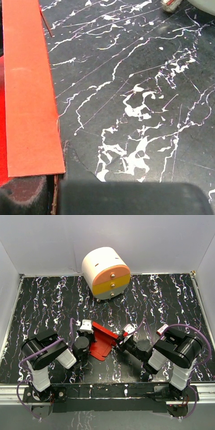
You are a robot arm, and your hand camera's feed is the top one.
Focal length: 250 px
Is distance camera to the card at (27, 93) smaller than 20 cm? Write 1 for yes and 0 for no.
1
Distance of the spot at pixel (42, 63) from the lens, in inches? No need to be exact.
5 in
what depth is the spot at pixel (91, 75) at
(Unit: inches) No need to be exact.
10 in
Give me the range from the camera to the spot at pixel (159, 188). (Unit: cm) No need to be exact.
3 cm
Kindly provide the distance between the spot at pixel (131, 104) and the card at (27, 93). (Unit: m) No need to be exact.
0.15 m
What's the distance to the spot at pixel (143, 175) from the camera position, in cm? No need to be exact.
20 cm
